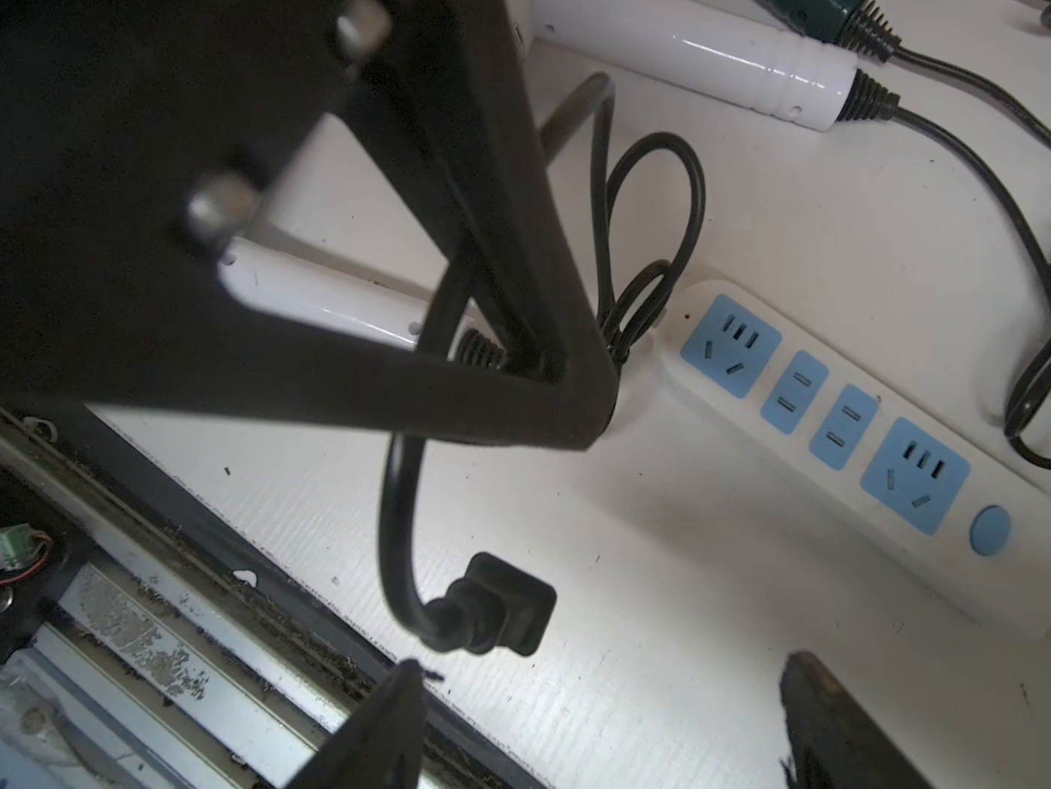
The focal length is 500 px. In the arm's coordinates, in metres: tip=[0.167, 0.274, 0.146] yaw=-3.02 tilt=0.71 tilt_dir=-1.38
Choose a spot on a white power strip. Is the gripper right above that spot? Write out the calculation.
White power strip: pixel (875, 446)
Where the gripper would land: (611, 606)
Offset right in the image ~ 0.112 m
Offset up in the image ~ 0.064 m
Image right, in the arm's axes = (cos(yaw), sin(yaw)) = (cos(-3.02), sin(-3.02)) = (-0.993, -0.121)
Image up, in the arm's axes = (-sin(yaw), cos(yaw)) = (0.121, -0.993)
Move = offset right * image right + offset up * image up = 0.112 * (-0.993, -0.121) + 0.064 * (0.121, -0.993) = (-0.103, -0.077) m
Target = tip + move = (0.167, 0.274) + (-0.103, -0.077) = (0.064, 0.197) m
Distance to move = sqrt((-0.103)**2 + (-0.077)**2) = 0.129 m
Lined up (within 0.02 m)? 0.129 >= 0.02, so no
